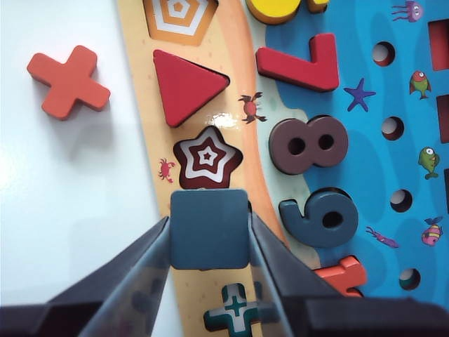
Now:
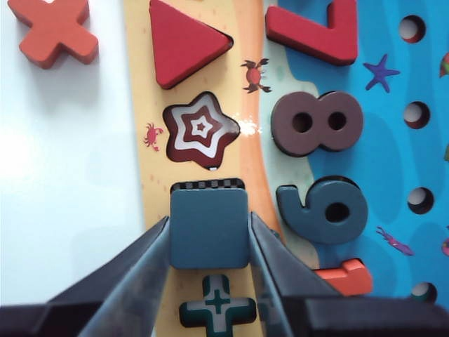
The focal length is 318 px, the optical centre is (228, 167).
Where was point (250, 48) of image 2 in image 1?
[245, 84]
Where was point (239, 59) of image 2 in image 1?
[236, 94]
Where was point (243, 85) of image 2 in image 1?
[242, 117]
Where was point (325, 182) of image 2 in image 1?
[320, 195]
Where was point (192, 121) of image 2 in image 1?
[199, 152]
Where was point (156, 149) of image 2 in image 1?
[170, 180]
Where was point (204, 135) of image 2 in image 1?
[211, 163]
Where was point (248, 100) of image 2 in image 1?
[247, 130]
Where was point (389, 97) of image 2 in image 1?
[368, 115]
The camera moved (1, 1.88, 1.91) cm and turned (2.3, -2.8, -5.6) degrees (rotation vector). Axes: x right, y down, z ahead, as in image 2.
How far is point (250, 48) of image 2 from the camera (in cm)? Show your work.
Same point in image 1: (245, 84)
Lens distortion: small
Corrected for the turn = (245, 84) rotated by (-2.3, 2.8, 5.6) degrees = (268, 100)
Parallax in y = 100 - 48 = 52 px
Pixels from centre = 100 - 167 = -67 px
Depth = (focal length * move down - pixels from centre * move ahead) / parallax = (318 * 1.88 - (-67) * 1.91) / 52 = (597.84 - (-127.97)) / 52 = 725.81 / 52 = 14.0 cm
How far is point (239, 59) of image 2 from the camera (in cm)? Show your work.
Same point in image 1: (236, 94)
Lens distortion: small
Corrected for the turn = (236, 94) rotated by (-2.3, 2.8, 5.6) degrees = (258, 109)
Parallax in y = 109 - 59 = 50 px
Pixels from centre = 109 - 167 = -58 px
Depth = (focal length * move down - pixels from centre * move ahead) / parallax = (318 * 1.88 - (-58) * 1.91) / 50 = (597.84 - (-110.78)) / 50 = 708.62 / 50 = 14.2 cm
